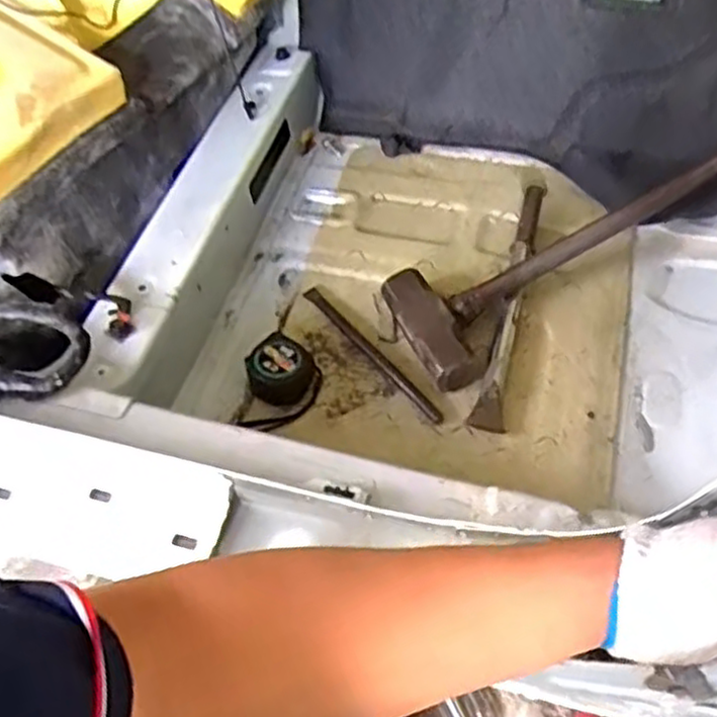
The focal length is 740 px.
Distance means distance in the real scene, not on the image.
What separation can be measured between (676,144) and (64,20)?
0.66 metres

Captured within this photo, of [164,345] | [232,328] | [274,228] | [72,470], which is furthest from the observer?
[274,228]

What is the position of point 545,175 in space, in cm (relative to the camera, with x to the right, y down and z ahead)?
(22.7, -22.1, 89.0)

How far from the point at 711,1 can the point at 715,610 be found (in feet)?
2.19

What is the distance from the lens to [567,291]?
794mm

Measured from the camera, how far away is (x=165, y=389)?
2.296 feet

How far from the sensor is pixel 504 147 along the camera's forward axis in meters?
0.93

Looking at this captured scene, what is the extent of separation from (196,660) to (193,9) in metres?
0.72

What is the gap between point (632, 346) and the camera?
75.2 centimetres

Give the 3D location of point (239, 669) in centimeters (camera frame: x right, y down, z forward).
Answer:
(-5.6, 14.8, 35.3)

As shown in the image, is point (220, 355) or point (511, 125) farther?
point (511, 125)

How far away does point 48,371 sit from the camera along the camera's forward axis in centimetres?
64.0

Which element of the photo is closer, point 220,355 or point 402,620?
point 402,620

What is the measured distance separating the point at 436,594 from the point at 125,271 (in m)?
0.51

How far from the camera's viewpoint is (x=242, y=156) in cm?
84.9

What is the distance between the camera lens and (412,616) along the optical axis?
0.36 m

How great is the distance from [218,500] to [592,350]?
16.04 inches

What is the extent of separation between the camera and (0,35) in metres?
0.77

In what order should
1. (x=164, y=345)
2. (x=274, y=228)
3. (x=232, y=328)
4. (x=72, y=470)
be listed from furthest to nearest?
(x=274, y=228) > (x=232, y=328) > (x=164, y=345) > (x=72, y=470)

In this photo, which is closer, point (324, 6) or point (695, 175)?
point (695, 175)

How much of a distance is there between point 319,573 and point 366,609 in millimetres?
29

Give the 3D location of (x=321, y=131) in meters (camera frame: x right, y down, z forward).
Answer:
(-0.049, -0.299, 0.978)

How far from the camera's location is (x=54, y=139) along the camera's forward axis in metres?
0.70
